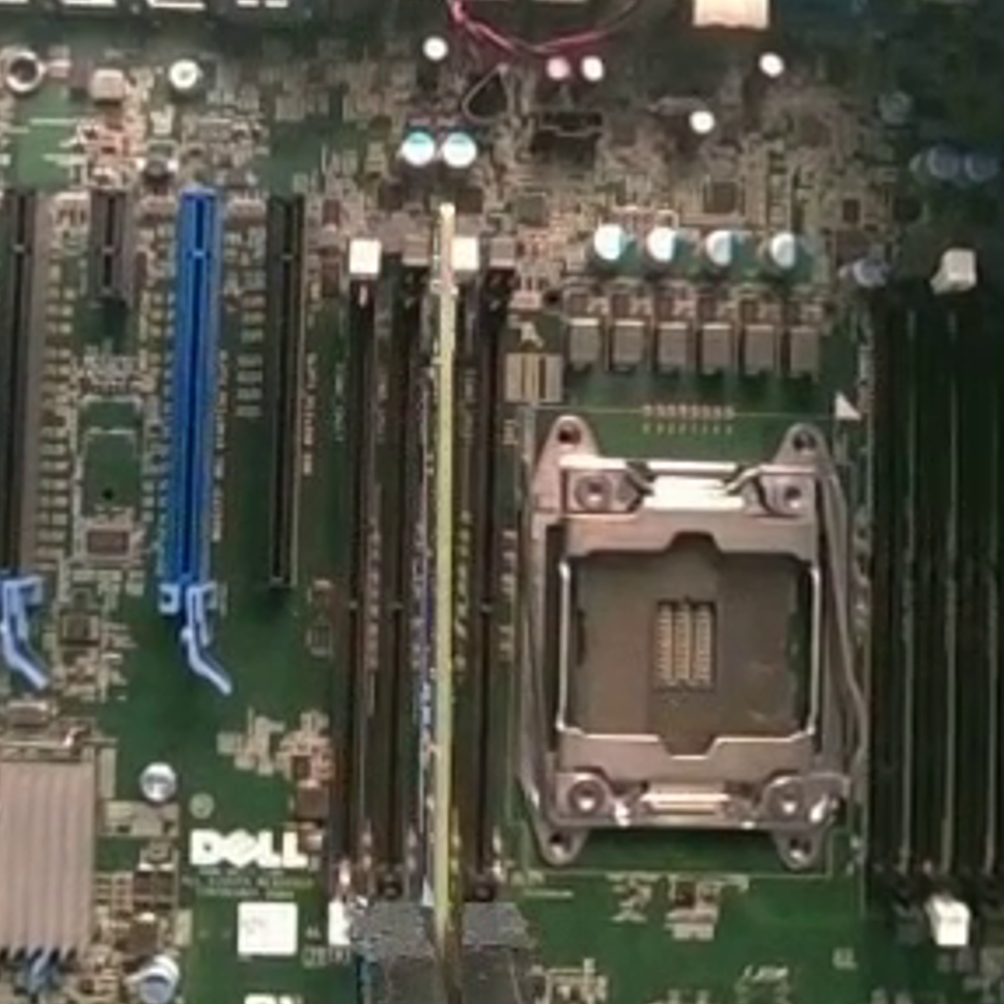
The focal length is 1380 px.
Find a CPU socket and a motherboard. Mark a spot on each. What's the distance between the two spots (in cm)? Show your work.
CPU socket: pixel (683, 582), depth ≈ 32.0 cm
Motherboard: pixel (334, 477), depth ≈ 32.2 cm
Offset across the image ≈ 8.5 cm
Depth offset = 32.2 - 32.0 = 0.2 cm
Straight-line distance = √(offset across the image² + depth offset²) = √(8.5² + 0.2²) = 8.5 cm
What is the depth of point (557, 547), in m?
0.320
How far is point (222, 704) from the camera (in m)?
0.319
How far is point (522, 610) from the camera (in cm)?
32.0
